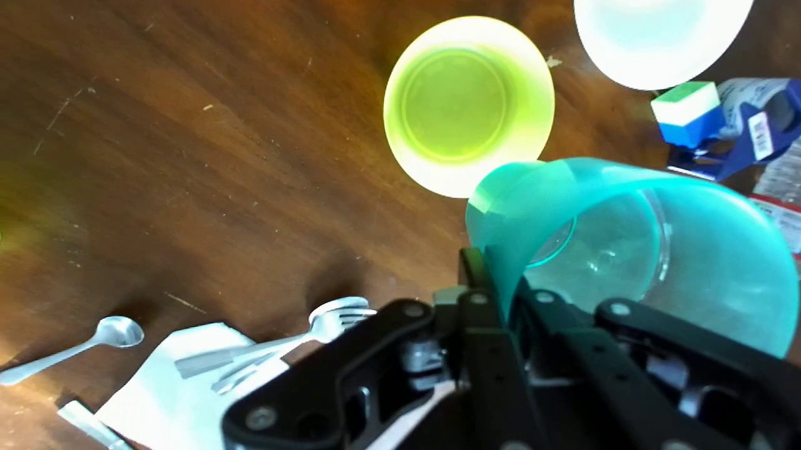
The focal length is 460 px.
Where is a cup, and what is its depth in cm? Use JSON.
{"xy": [468, 95], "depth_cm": 35.3}
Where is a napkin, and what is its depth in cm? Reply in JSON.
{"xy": [165, 410], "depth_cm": 40.0}
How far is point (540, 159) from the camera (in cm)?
38.1
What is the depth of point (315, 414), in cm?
8.7
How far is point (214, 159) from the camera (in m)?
0.342
